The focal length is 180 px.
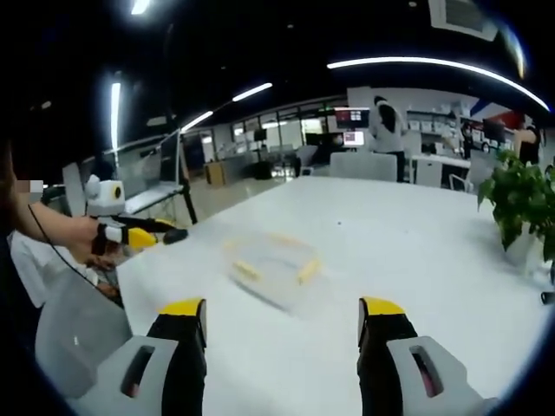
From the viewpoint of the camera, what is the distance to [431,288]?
0.785 feet

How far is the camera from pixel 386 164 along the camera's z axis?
3.112 ft

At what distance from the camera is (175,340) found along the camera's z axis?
0.053 meters

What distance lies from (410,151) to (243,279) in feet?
10.138

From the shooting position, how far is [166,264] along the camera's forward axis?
0.432 metres

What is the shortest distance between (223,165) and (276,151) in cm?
164.3

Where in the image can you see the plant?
(520, 204)

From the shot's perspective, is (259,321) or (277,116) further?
(277,116)

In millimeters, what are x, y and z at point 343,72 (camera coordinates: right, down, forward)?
(1610, -3632, 3468)

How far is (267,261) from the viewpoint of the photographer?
0.416 meters

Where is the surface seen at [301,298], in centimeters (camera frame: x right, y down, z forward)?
(3.6, 15.0, 30.0)

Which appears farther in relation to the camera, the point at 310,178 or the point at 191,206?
the point at 310,178

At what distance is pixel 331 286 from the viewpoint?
12.45 inches

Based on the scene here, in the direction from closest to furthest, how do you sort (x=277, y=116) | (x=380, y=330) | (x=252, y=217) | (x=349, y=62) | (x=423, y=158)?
(x=380, y=330) < (x=252, y=217) < (x=423, y=158) < (x=349, y=62) < (x=277, y=116)

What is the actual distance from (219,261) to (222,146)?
5.446 m

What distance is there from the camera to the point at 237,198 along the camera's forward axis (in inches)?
145.92

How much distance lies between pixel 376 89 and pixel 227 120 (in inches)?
184.80

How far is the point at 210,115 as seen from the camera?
493.3 centimetres
